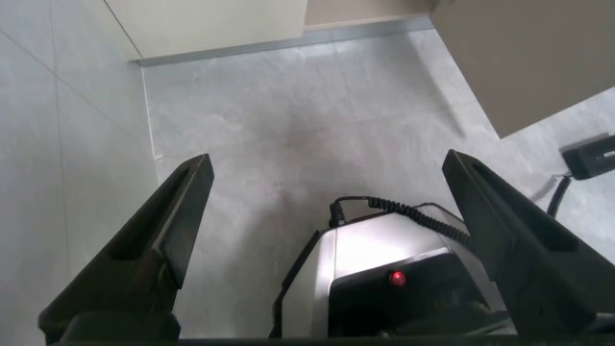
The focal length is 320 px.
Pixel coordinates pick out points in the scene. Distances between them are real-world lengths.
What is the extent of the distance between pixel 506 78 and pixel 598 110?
0.57 metres

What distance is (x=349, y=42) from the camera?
97.8 cm

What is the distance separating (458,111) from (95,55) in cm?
94.0

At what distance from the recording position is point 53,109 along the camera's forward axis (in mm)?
423

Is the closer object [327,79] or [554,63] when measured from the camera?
[554,63]

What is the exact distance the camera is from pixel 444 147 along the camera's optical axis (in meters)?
0.91

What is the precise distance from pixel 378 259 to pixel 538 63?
53.7cm

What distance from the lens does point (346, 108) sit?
2.996ft

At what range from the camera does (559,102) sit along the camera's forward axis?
639 millimetres

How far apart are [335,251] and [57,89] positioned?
1.620 feet

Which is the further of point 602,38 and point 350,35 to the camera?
point 350,35

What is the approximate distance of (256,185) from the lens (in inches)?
31.86

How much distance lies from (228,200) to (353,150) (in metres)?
0.36

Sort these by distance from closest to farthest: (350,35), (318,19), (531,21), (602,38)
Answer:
1. (602,38)
2. (531,21)
3. (318,19)
4. (350,35)

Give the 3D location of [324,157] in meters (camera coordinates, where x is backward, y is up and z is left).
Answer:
(-0.858, 0.057, -0.050)

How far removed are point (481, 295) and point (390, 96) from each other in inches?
23.64

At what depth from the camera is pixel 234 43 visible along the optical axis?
767mm

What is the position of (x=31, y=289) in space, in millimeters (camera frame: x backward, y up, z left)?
(-320, -116, 284)

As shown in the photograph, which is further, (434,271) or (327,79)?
(327,79)

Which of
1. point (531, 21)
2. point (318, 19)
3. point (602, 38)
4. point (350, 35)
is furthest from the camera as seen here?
point (350, 35)

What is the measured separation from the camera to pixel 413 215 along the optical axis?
58.3 centimetres

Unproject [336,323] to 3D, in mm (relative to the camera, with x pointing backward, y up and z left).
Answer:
(-540, -252, -54)

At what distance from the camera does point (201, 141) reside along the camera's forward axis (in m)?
0.82
